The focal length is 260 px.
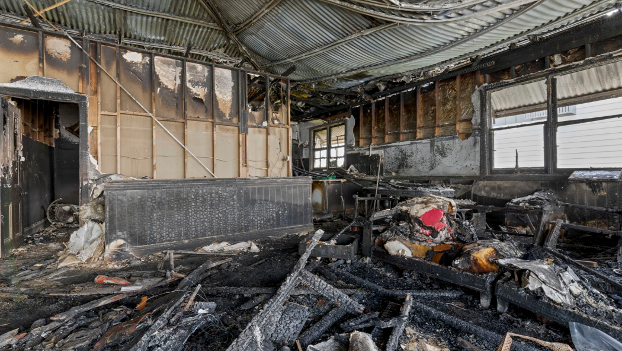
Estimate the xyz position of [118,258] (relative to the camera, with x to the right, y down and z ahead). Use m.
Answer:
(-3.38, 1.45, 4.56)

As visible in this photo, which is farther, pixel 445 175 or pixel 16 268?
pixel 445 175

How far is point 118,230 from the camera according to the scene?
459 cm

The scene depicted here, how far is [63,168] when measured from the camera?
8195 millimetres

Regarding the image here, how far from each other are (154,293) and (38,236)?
5.09 metres

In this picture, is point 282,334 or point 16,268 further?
point 16,268

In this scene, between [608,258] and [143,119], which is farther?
[143,119]

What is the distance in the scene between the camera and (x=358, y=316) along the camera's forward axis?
2672mm

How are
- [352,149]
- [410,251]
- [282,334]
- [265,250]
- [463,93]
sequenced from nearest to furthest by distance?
1. [282,334]
2. [410,251]
3. [265,250]
4. [463,93]
5. [352,149]

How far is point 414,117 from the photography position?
8.96m

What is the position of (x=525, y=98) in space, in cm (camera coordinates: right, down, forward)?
(561, -201, 680)

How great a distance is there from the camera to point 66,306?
300cm

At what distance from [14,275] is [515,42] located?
35.2 ft

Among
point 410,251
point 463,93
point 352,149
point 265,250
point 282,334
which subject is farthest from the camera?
point 352,149

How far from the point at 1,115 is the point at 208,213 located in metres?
3.77

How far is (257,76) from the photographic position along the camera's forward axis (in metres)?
7.05

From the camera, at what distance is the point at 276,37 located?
6.37 metres

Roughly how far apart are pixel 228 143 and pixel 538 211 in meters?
6.05

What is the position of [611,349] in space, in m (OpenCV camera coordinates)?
(2.36, 1.37, 2.04)

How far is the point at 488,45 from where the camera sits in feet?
19.3

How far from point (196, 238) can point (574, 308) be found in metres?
5.56

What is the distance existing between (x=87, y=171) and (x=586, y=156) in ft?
33.4

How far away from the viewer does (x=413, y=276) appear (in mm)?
3660
